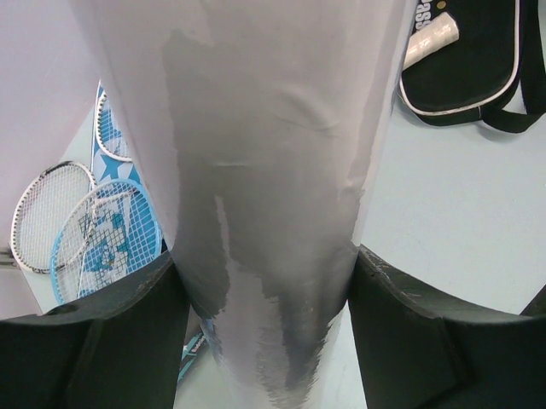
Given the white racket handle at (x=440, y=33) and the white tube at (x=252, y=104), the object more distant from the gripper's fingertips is the white racket handle.
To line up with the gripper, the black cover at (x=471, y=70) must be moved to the left in this image.
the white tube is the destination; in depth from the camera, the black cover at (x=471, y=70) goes closer
